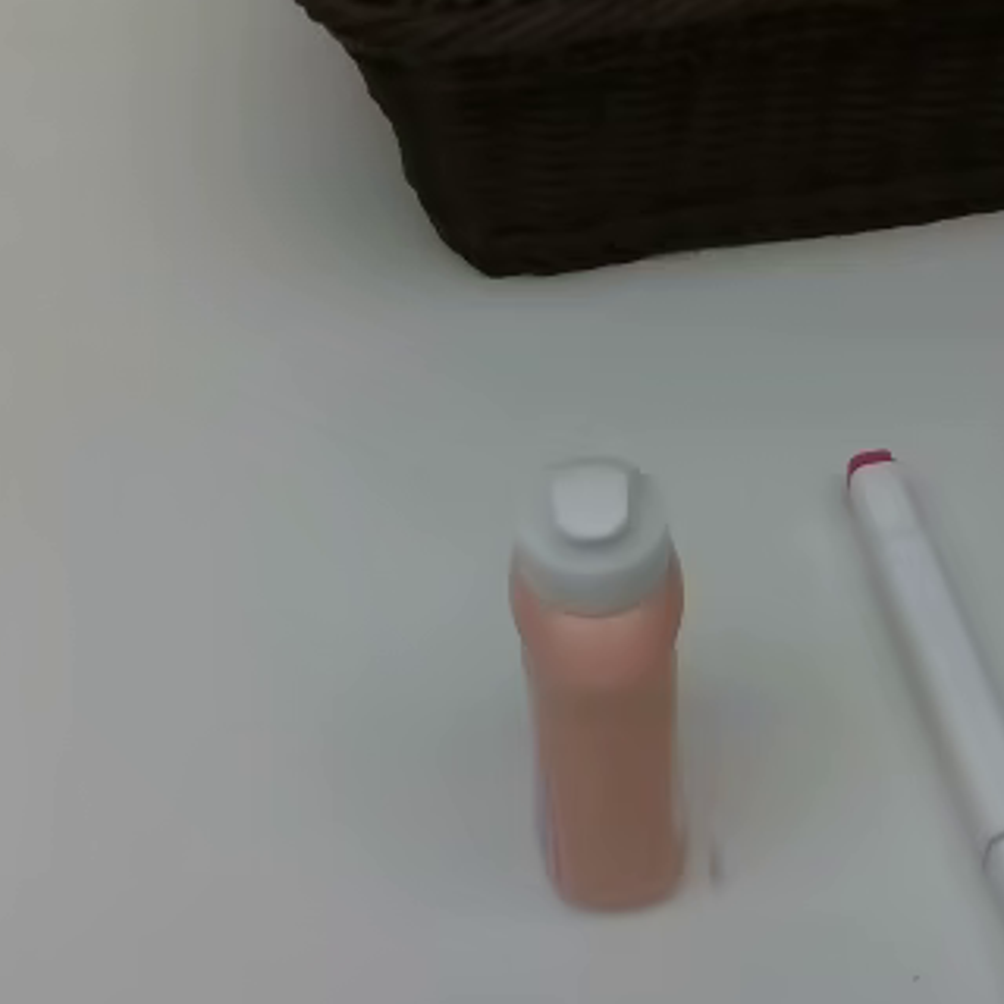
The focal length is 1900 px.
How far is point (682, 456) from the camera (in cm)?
51.5
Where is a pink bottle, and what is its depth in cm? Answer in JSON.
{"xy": [594, 585], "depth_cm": 34.8}
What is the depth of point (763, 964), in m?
0.425
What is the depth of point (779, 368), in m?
0.533
